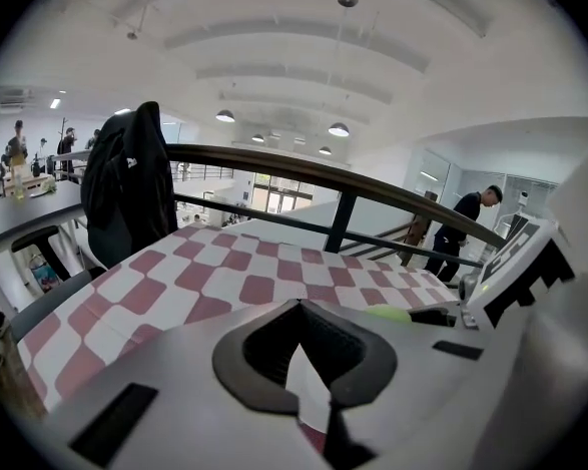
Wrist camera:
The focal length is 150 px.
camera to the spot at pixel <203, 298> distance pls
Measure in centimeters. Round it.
About 23 centimeters.
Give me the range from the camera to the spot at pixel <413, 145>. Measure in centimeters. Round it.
The depth is 217 centimeters.
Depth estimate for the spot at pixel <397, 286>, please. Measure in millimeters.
Estimated at 385 millimeters.
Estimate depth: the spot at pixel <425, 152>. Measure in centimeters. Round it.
217 centimeters, roughly.
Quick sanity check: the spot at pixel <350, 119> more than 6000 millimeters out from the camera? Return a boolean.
false
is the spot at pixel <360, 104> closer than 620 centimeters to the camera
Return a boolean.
true
